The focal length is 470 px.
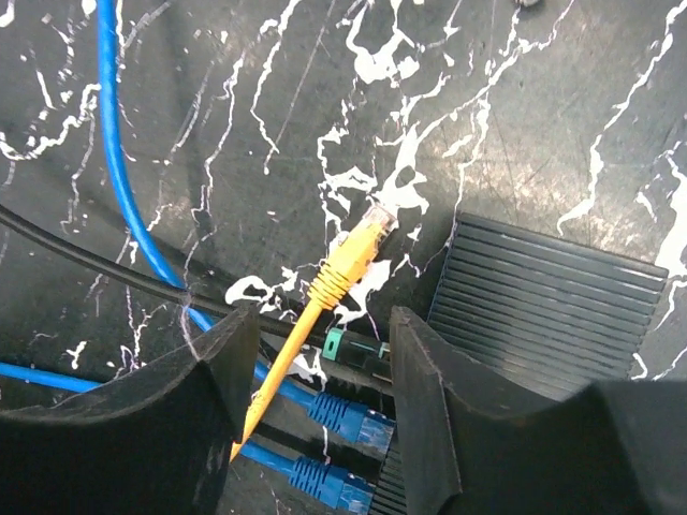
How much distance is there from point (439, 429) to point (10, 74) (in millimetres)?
257

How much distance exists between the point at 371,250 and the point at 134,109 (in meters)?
0.126

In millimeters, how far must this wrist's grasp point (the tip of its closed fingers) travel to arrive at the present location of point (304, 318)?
27

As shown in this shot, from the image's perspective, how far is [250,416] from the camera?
17.1 centimetres

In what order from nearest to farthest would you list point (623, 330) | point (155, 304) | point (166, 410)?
point (166, 410)
point (623, 330)
point (155, 304)

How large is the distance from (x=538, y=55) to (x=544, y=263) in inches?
3.05

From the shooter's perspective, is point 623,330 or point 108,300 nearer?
point 623,330

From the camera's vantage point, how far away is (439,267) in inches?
7.19

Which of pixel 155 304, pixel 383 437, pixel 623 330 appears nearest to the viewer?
pixel 623 330

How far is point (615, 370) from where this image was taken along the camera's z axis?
0.481 feet

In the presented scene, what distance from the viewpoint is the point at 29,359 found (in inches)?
9.28

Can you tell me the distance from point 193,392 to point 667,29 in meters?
0.186

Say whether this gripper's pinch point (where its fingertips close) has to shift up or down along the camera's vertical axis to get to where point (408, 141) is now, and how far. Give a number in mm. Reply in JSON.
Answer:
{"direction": "up", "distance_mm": 64}

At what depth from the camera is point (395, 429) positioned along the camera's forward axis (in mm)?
171

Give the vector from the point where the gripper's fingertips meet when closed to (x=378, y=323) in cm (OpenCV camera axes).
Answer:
(2.1, 0.8, 4.1)

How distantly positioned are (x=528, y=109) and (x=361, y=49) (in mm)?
68

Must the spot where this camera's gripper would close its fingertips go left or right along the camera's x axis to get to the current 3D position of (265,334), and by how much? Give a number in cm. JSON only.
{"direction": "left", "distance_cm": 2.7}

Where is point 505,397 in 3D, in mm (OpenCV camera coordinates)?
(26, 23, 75)

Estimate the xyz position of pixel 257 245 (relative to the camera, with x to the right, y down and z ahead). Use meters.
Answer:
(-0.037, -0.005, 0.200)

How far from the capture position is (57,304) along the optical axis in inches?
8.98

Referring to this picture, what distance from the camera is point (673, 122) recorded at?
15.9 centimetres

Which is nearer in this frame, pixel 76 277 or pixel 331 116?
pixel 331 116

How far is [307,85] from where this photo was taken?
0.619ft

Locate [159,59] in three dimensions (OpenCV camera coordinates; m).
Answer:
(-0.080, -0.086, 0.203)

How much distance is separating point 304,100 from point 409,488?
0.482 ft

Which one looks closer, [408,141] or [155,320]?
[408,141]

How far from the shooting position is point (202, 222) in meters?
0.205
